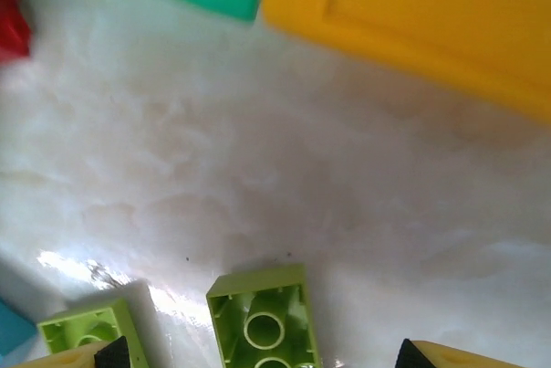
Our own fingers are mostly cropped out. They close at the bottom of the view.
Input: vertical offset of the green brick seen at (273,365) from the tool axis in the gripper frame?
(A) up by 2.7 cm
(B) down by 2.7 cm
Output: (B) down by 2.7 cm
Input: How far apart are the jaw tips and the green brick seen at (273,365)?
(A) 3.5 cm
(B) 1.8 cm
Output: (A) 3.5 cm
